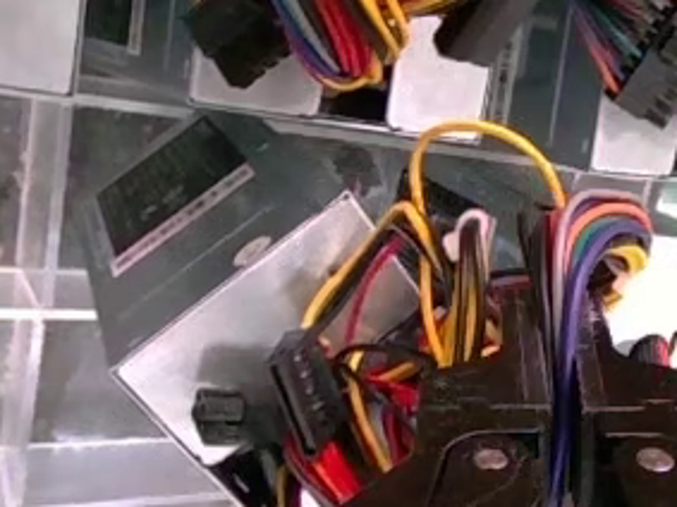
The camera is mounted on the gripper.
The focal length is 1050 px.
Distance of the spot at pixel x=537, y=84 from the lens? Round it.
33cm
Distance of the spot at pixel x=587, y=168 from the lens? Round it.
31cm
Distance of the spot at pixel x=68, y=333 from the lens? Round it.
41cm
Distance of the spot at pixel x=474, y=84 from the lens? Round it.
28cm
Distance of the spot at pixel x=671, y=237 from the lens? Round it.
34cm
